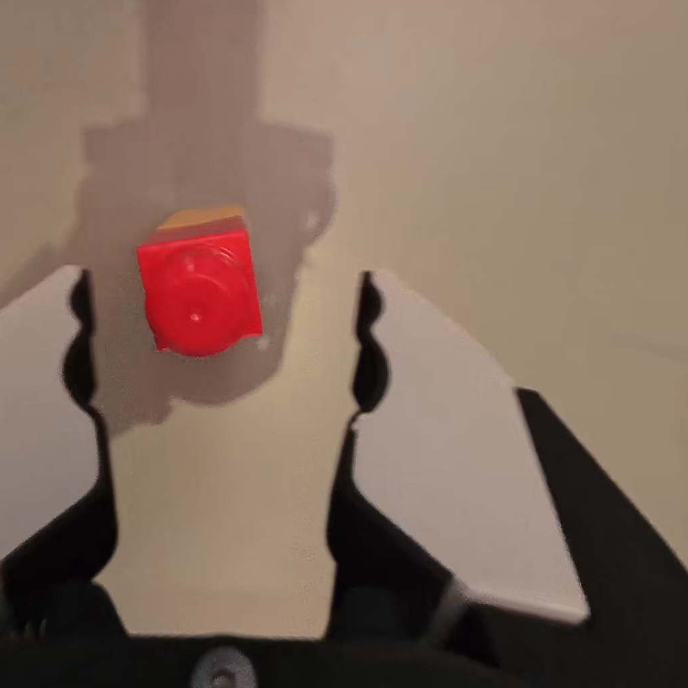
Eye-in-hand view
depth of the surface at (x=61, y=332) relative to the surface at (x=44, y=562), how much more
Roughly is fine. Answer in a sentence.
The additional distance from the camera to the surface at (x=61, y=332), beyond the surface at (x=44, y=562), is 0.03 m.
Are the camera and the surface at (x=311, y=351) less than 0.15 m apart?
no
how far is it the surface at (x=44, y=562) to the surface at (x=311, y=351)
Roughly is fine. Answer in a sentence.
The surface at (x=44, y=562) and the surface at (x=311, y=351) are 0.22 m apart.
Tell me if the surface at (x=254, y=373) is farther away than the surface at (x=543, y=470).
yes
Not the pixel distance, the real one: how far is the surface at (x=254, y=373) from the surface at (x=543, y=470)? Roughly is fine. Answer in a sentence.
A string stretched from the surface at (x=254, y=373) to the surface at (x=543, y=470) would measure 0.21 m.
how far apart the surface at (x=585, y=322) and the surface at (x=61, y=332)
Roughly is fine. Answer in a sentence.
A string stretched from the surface at (x=585, y=322) to the surface at (x=61, y=332) would measure 0.27 m.
Work out how far the surface at (x=585, y=322) is from the camera's viewpoint. Roughly is fine. Answer in a sentence.
The range from the camera to the surface at (x=585, y=322) is 0.30 m.
From the camera, how far is the surface at (x=308, y=465)? Roughly is fine. Tell me briefly.
The surface at (x=308, y=465) sits 0.30 m from the camera.
